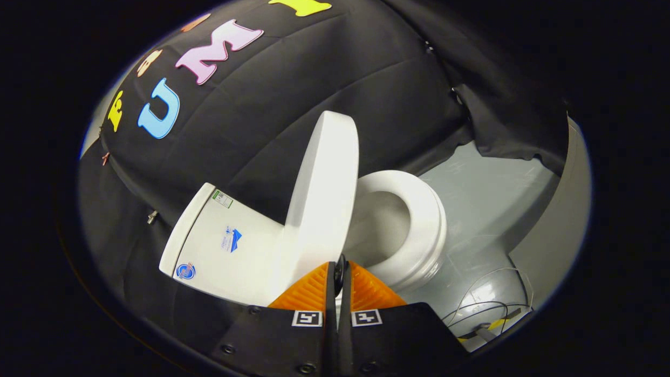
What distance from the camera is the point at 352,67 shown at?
570 millimetres

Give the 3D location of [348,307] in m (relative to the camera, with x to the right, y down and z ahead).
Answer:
(0.007, 0.075, 0.073)

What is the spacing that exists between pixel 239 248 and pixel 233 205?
0.594ft

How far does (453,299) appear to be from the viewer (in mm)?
447

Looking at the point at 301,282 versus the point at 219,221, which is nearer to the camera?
the point at 301,282

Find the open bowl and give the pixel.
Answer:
(379, 223)

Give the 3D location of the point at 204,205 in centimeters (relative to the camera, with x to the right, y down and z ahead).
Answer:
(-39.9, 5.7, 41.7)

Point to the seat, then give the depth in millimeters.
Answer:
(419, 220), 313 millimeters

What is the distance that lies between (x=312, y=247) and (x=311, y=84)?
0.74m

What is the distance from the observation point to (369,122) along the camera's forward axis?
760 millimetres

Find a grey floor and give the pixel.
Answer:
(489, 198)

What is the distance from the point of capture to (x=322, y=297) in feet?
0.28

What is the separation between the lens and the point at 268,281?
41.2 centimetres

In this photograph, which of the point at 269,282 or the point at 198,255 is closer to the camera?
the point at 198,255

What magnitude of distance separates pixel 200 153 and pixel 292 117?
0.52 m

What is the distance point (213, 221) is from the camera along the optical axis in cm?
40.9

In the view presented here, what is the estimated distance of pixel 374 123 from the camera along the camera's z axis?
76.8cm

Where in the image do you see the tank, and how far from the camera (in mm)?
(220,247), 373 mm

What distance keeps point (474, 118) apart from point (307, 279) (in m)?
1.03

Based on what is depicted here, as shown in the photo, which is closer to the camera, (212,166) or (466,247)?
(466,247)

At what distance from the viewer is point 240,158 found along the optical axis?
748 millimetres
